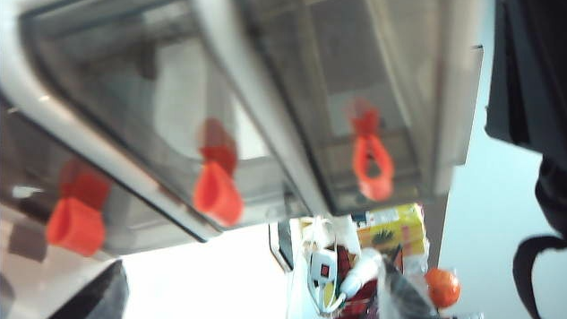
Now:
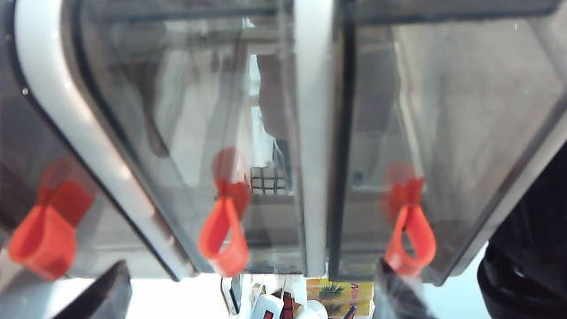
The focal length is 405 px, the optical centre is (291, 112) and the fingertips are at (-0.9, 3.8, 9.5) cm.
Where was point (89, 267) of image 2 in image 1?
[130, 245]
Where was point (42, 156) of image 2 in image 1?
[54, 159]
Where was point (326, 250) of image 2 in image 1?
[317, 190]
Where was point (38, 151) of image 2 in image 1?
[49, 156]
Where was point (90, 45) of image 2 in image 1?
[50, 60]
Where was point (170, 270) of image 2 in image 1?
[193, 233]
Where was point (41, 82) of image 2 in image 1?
[21, 99]
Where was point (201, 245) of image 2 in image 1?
[197, 202]
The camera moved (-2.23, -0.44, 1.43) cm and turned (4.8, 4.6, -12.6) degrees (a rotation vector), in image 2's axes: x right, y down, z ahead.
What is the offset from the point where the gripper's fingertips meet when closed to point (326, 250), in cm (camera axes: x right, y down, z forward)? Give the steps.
Same point in image 1: (317, 190)
Lens distortion: small
With the camera's turn undone = (317, 190) rotated by (-4.8, -4.6, 12.6) degrees = (263, 226)
Shift in x = 263 − 326 = -63 px
Pixels from centre = 263 − 291 = -28 px
Depth = (focal length × move right − pixels from centre × move ahead) / shift = (405 × (-2.23) − (-28) × 1.43) / (-63) = (-903.15 − (-40.04)) / (-63) = -863.11 / (-63) = 13.7 cm
Right of the camera = (x − centre x) × depth / focal length = (326 − 291) × 13.7 / 405 = 1.2 cm
Down from the camera = (y − centre y) × depth / focal length = (250 − 112) × 13.7 / 405 = 4.7 cm
From the fingertips = (right, down, depth) − fingertips = (1.2, 4.7, 13.7) − (-0.9, 3.8, 9.5) = (2.1, 0.9, 4.2) cm
Would closing now pinch that exact spot? no
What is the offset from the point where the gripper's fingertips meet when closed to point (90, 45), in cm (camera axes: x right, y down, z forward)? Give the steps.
Same point in image 1: (50, 60)
Lens distortion: small
With the camera's turn undone = (50, 60) rotated by (-4.8, -4.6, 12.6) degrees = (22, 35)
Shift in x = 22 − 90 = -68 px
Pixels from centre = 22 − 291 = -269 px
Depth = (focal length × move right − pixels from centre × move ahead) / shift = (405 × (-2.23) − (-269) × 1.43) / (-68) = (-903.15 − (-384.67)) / (-68) = -518.48 / (-68) = 7.6 cm
Right of the camera = (x − centre x) × depth / focal length = (90 − 291) × 7.6 / 405 = -3.8 cm
Down from the camera = (y − centre y) × depth / focal length = (45 − 112) × 7.6 / 405 = -1.3 cm
From the fingertips = (right, down, depth) − fingertips = (-3.8, -1.3, 7.6) − (-0.9, 3.8, 9.5) = (-2.9, -5.1, -1.9) cm
Would closing now pinch that exact spot? no
